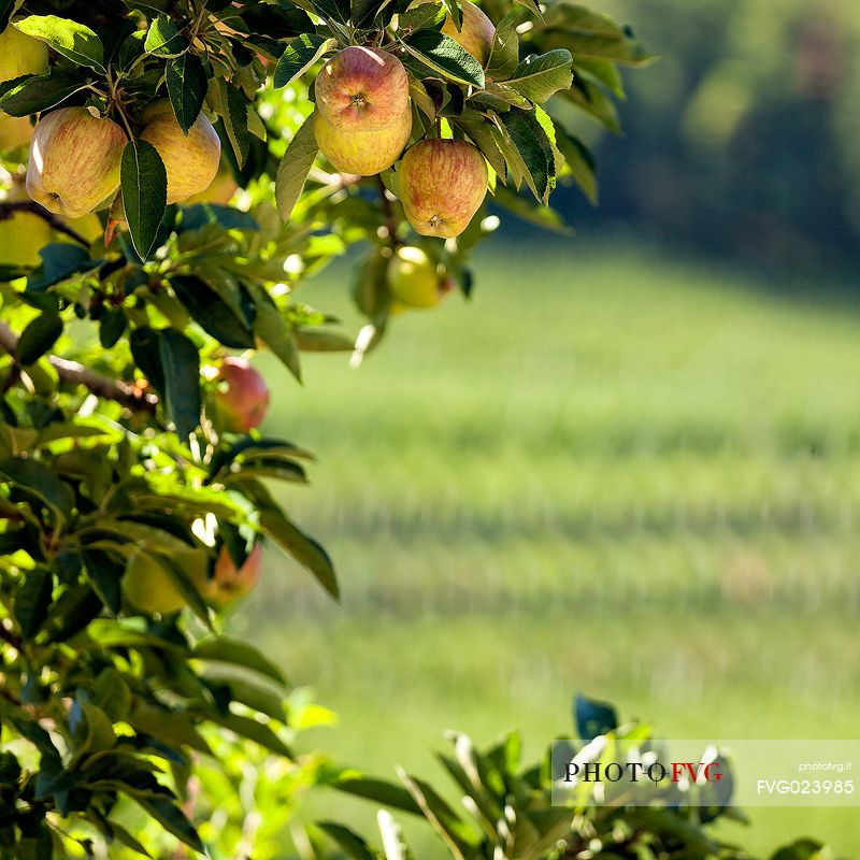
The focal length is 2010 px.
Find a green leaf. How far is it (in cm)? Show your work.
Location: (143, 194)
Edge pixels: (141, 141), (145, 259)
Apparent span = sqrt((145 - 141)**2 + (259 - 141)**2) = 118 px
Physical span ~ 9.0 cm
Distance = focal length * physical span / apparent span = 2010 * 9.0 / 118 = 153.3 cm
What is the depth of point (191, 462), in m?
2.01
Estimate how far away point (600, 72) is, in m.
2.29
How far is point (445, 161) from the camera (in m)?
1.51
